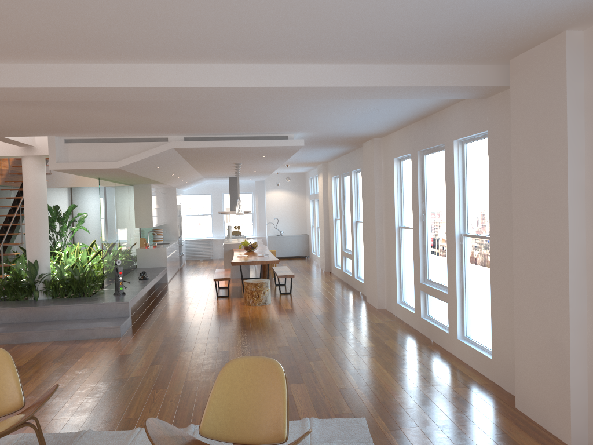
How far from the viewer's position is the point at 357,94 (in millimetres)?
4364

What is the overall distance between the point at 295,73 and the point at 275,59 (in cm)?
22

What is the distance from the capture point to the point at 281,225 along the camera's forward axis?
654 inches

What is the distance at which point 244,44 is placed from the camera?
11.4 feet

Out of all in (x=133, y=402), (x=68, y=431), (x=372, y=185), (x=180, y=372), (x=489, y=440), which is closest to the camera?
(x=489, y=440)

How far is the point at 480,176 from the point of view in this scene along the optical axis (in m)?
5.13

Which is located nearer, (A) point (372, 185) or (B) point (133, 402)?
(B) point (133, 402)

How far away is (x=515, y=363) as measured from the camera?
4.15m

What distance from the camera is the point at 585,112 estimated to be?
342cm

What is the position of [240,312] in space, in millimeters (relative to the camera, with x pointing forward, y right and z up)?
(8247, -907, -1446)

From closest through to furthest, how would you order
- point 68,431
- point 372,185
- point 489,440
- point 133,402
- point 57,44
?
point 57,44
point 489,440
point 68,431
point 133,402
point 372,185

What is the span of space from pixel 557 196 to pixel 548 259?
0.46m

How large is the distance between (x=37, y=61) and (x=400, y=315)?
18.5 ft

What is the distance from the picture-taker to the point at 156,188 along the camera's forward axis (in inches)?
486

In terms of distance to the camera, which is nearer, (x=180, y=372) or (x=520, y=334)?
(x=520, y=334)

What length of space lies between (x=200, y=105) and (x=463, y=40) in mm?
2574

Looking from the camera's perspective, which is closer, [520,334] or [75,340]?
[520,334]

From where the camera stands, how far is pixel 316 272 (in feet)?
42.2

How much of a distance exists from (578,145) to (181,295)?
8003 mm

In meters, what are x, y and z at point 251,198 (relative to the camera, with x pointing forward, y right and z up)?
(17.16, -1.52, 0.80)

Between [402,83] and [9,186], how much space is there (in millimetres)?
9649

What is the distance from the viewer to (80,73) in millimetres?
3821

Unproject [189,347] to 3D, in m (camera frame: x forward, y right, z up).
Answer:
(6.26, -1.31, -1.53)
